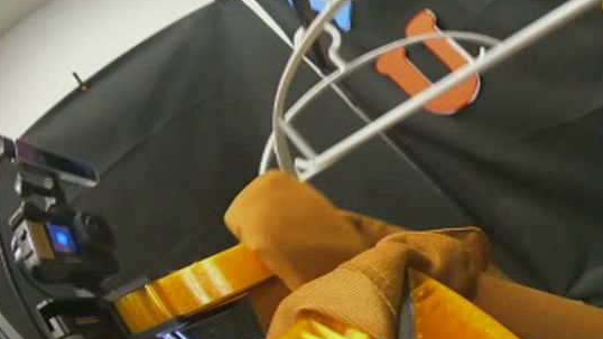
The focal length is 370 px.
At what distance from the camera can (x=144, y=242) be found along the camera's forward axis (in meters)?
1.338

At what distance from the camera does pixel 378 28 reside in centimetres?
102.3

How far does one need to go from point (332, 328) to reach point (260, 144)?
1.269 meters

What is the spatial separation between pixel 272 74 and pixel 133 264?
3.373ft

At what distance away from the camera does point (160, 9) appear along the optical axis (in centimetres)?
174.3

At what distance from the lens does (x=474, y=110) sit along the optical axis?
3.145 ft

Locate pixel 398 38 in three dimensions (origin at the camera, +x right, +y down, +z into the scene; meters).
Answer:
(0.279, -0.448, 0.990)

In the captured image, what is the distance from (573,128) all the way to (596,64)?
0.749 feet

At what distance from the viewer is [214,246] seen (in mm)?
1438

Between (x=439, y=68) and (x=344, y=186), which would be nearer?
(x=439, y=68)

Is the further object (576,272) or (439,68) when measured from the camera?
(576,272)

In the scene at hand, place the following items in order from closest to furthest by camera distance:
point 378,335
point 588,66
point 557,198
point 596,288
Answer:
point 378,335
point 588,66
point 557,198
point 596,288

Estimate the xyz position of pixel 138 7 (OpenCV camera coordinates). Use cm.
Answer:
(-101.3, -99.5, 172.4)

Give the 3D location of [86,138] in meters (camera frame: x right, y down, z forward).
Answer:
(-0.826, -0.105, 1.170)

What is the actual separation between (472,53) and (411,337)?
932 millimetres

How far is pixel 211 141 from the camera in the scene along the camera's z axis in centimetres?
134.3

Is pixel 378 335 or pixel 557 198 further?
pixel 557 198

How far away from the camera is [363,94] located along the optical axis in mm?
1304

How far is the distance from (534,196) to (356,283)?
1.162 metres

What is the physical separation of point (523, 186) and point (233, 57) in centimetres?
118.7

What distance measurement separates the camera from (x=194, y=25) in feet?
4.282

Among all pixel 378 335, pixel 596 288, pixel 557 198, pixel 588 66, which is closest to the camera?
pixel 378 335

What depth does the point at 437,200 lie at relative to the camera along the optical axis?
4.416ft
